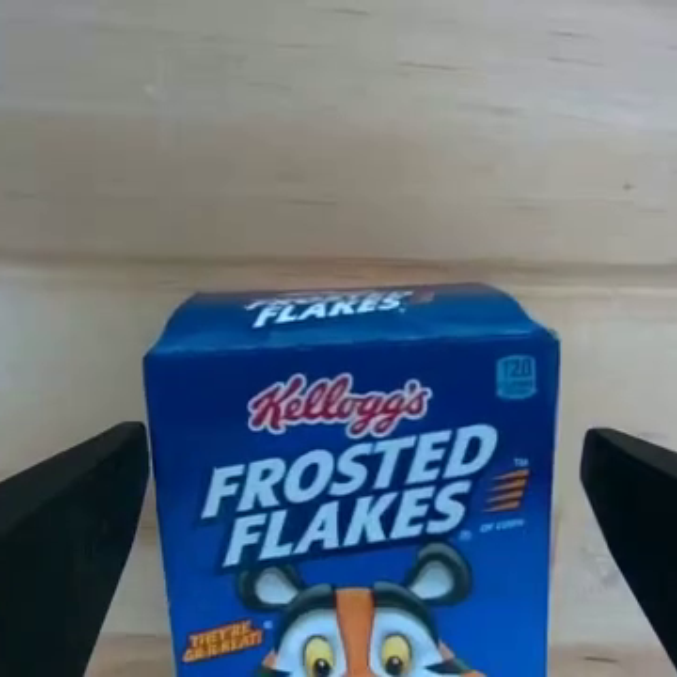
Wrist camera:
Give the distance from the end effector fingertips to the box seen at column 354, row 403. 1.0 cm
